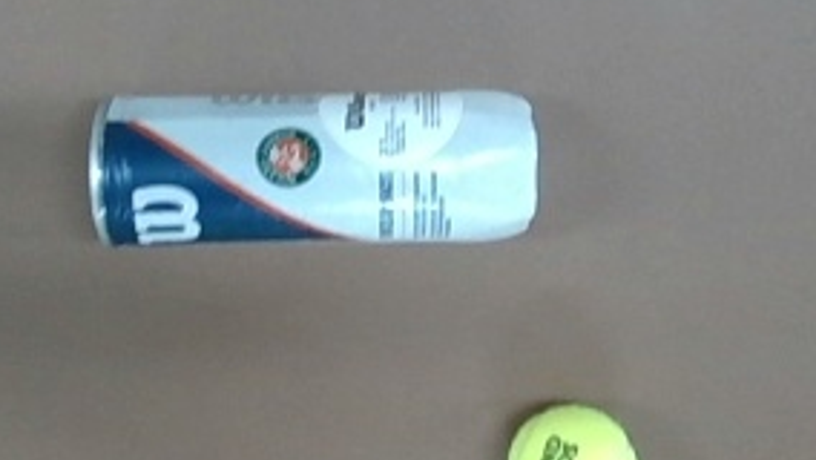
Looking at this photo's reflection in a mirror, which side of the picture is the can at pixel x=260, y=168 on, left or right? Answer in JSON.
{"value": "right"}
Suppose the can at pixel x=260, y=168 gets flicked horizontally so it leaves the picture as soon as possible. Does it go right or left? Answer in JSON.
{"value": "left"}
